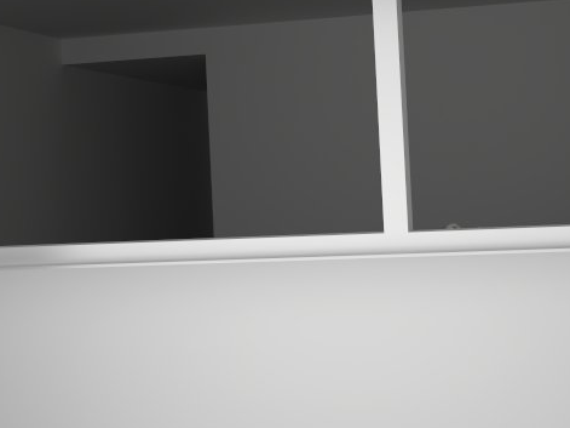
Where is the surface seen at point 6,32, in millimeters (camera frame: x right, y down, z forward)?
(-2334, -1528, 9040)

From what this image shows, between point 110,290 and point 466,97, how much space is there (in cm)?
553

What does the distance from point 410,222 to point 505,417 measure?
31.3 inches

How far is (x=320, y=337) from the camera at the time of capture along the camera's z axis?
3911 millimetres

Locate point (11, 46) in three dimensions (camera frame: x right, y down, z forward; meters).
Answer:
(-2.31, -1.42, 9.11)

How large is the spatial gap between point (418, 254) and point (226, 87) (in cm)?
630

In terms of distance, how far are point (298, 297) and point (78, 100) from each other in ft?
22.4

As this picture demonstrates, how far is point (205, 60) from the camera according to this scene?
10.1m

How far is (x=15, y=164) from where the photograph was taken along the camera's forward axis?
9127 mm

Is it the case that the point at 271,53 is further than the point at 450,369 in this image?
Yes

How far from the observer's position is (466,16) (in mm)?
8984

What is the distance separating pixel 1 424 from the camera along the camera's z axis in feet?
14.0

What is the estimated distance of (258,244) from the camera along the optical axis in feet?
11.9

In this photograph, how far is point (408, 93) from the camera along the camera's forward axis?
30.0 feet

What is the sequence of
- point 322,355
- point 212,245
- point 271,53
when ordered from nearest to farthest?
point 212,245 < point 322,355 < point 271,53

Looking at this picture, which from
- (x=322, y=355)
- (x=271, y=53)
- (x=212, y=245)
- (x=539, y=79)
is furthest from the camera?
(x=271, y=53)

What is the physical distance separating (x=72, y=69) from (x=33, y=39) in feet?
2.47

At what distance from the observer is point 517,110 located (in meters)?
8.92

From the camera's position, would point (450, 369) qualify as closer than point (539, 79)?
Yes

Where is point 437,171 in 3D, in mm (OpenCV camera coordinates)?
(1314, -363, 9118)

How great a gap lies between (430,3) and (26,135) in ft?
11.9

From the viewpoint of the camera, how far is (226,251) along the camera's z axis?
366cm
